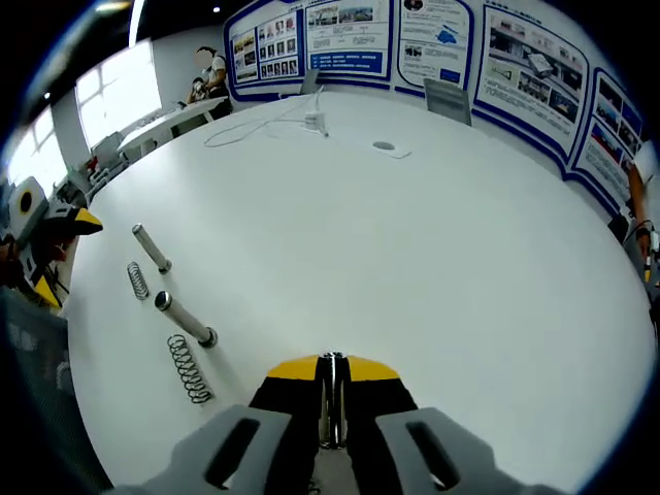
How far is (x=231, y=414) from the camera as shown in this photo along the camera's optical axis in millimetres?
50

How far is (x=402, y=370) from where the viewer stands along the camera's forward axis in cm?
12.2

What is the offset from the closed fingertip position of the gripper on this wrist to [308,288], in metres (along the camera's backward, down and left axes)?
(-0.039, -0.037, 0.023)

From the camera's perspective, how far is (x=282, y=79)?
231.7 centimetres

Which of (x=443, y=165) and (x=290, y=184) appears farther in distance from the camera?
(x=443, y=165)

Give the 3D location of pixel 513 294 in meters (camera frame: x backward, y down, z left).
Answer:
(-0.155, 0.037, -0.172)

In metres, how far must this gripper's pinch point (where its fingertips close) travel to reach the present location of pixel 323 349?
0.014

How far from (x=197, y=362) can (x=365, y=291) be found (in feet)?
0.454

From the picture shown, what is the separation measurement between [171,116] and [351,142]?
2279 millimetres

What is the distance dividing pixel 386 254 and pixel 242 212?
0.525 feet

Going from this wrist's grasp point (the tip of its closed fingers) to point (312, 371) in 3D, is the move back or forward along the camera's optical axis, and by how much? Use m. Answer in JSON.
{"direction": "back", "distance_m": 0.039}

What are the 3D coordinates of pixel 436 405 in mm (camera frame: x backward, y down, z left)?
(-104, 97, -66)

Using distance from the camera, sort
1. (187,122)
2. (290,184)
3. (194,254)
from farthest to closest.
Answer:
(187,122) → (290,184) → (194,254)

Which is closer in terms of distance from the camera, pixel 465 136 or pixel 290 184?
pixel 290 184

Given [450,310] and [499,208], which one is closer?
[450,310]

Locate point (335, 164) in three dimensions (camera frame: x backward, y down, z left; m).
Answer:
(-0.298, -0.132, -0.002)

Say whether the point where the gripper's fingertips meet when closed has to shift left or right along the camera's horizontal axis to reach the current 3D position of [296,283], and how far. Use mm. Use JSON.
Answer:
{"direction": "left", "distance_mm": 33}

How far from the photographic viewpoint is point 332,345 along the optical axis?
13.5cm

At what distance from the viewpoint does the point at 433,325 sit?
5.61 inches

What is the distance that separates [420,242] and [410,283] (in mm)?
49

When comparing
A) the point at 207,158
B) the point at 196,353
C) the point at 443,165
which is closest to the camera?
the point at 196,353

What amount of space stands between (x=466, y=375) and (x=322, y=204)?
0.211 meters

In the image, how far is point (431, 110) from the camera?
922 mm

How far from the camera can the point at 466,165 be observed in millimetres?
330

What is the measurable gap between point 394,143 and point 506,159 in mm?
362

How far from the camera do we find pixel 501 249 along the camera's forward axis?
0.630ft

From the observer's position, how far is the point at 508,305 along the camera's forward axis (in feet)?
0.482
